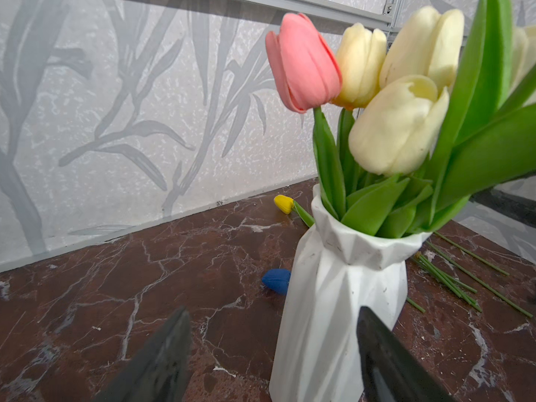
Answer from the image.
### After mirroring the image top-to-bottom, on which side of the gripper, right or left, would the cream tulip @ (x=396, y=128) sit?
right

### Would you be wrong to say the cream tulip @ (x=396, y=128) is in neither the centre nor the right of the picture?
yes

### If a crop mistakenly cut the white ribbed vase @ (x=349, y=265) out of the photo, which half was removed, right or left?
right

